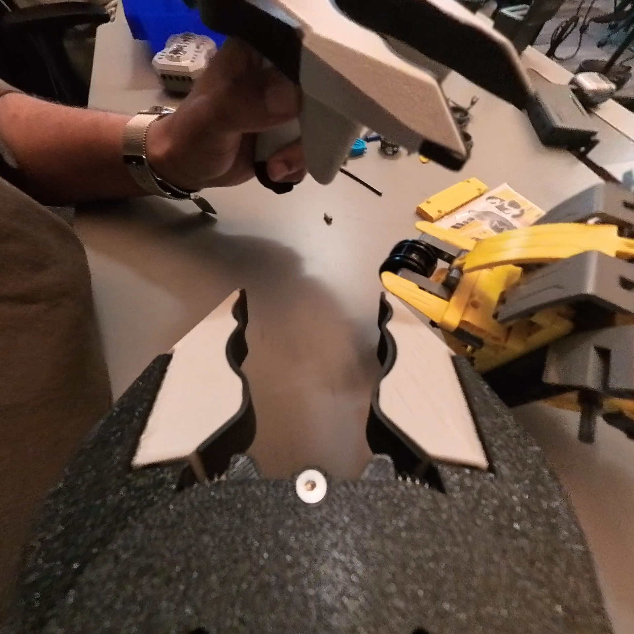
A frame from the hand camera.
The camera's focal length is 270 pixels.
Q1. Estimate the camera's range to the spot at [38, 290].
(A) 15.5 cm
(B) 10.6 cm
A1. A

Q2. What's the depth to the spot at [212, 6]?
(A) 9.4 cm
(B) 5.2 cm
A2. A

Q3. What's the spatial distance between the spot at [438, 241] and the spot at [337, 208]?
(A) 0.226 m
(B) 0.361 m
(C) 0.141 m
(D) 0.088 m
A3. C

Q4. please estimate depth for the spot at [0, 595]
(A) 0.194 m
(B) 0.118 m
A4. B

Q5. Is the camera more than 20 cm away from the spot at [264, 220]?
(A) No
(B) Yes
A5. B

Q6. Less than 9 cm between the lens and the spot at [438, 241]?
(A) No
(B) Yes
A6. A

